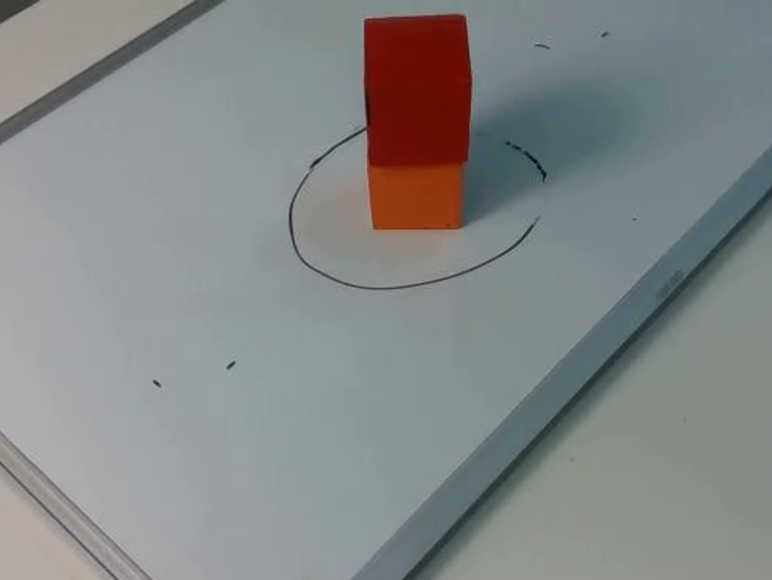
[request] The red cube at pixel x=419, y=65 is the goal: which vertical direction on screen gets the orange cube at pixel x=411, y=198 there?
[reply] up
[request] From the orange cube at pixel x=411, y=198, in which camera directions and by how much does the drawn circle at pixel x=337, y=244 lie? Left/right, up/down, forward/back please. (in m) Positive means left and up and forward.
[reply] (0.040, -0.021, 0.019)
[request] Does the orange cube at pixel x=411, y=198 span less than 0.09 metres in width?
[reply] Yes
